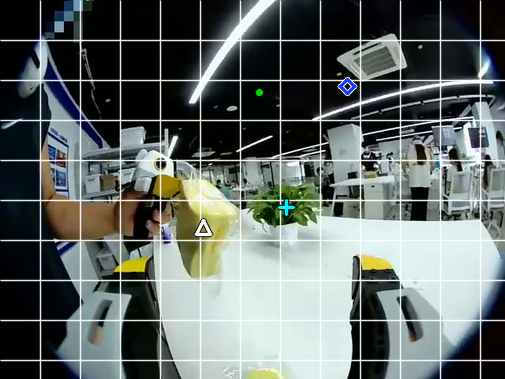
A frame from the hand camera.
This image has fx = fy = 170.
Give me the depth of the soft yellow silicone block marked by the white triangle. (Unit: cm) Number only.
12
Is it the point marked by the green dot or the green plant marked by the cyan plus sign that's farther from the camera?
point marked by the green dot
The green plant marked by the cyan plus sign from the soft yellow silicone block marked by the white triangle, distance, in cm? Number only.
66
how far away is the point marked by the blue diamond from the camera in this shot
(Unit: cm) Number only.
250
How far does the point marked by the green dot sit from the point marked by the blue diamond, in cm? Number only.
181
